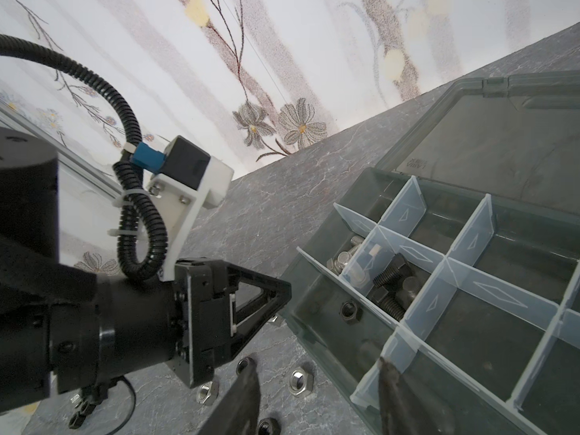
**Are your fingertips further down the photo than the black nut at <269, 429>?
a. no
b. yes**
a.

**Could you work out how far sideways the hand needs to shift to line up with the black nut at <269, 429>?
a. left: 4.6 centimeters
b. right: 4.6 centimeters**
a.

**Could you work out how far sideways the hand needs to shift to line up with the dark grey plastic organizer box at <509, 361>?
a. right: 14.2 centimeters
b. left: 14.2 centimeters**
a.

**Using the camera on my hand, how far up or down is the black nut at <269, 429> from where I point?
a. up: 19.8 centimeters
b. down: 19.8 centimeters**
b.

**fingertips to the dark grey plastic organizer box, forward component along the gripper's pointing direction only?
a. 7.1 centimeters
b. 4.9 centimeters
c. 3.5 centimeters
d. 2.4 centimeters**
a.

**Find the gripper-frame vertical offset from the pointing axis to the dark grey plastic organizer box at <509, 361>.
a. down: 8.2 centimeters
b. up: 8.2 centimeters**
a.

